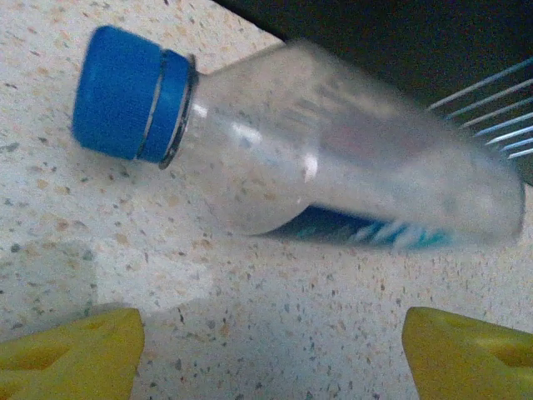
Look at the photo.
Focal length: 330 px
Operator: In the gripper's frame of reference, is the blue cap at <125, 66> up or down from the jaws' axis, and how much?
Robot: 2.7 in up.
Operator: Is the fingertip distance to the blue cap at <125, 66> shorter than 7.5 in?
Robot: Yes.
